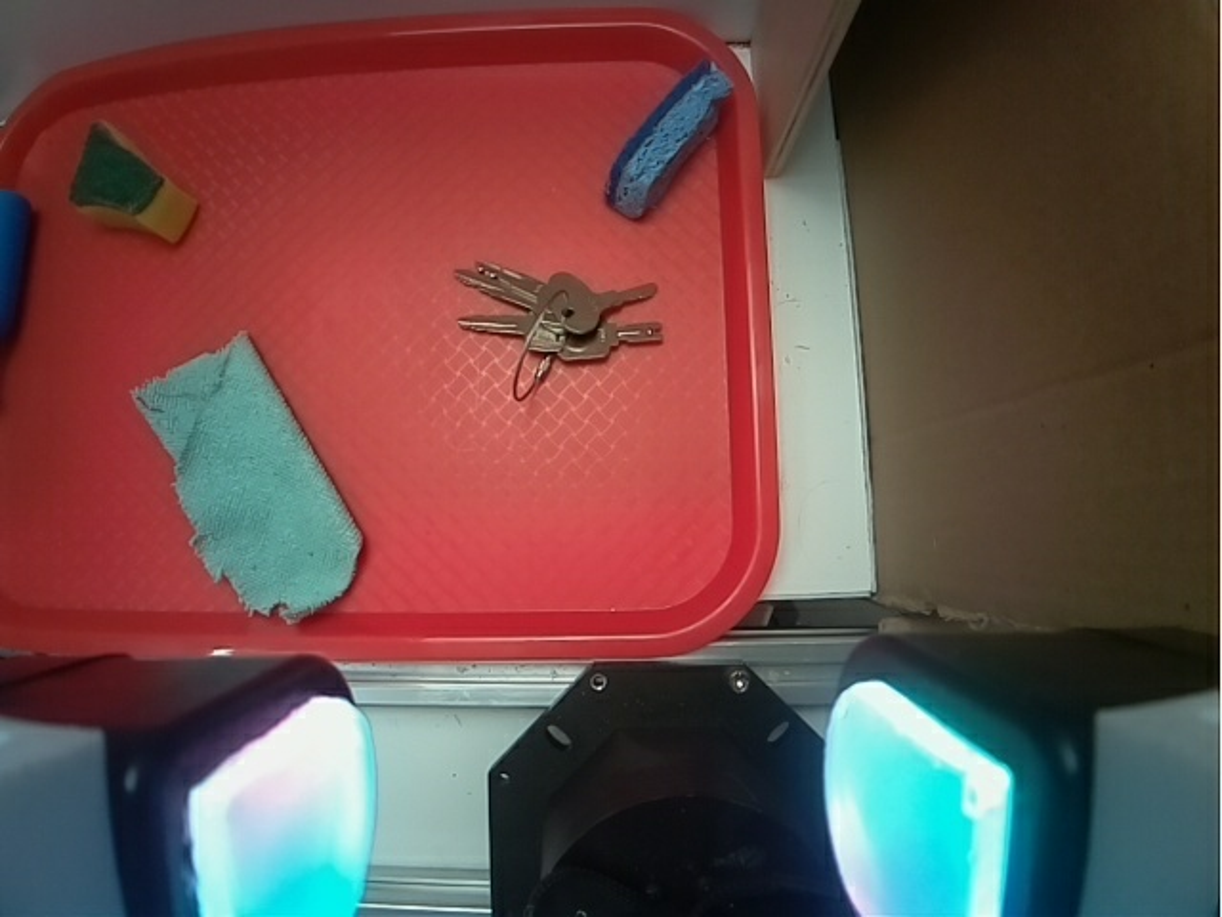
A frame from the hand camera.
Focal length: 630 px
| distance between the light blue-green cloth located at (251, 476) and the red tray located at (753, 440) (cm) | 22.5 |
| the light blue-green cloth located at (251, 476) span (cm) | 12.9 |
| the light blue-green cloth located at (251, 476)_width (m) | 0.066 |
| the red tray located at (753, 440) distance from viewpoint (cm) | 27.8 |
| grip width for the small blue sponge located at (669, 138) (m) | 0.027 |
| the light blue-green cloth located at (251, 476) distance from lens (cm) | 28.0 |
